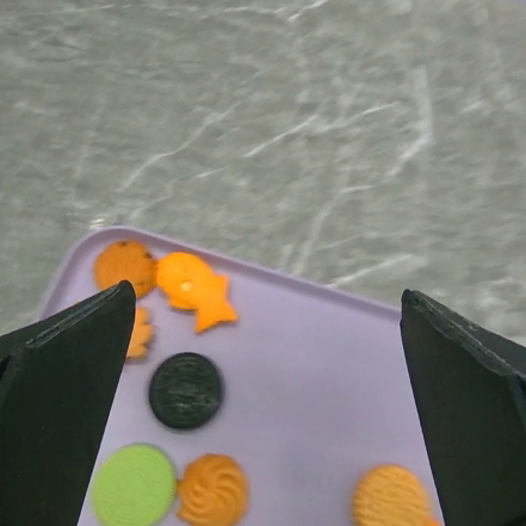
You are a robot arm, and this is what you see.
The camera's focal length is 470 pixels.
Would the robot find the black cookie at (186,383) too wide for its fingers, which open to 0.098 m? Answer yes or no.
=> No.
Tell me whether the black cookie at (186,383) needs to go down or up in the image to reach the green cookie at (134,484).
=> Down.
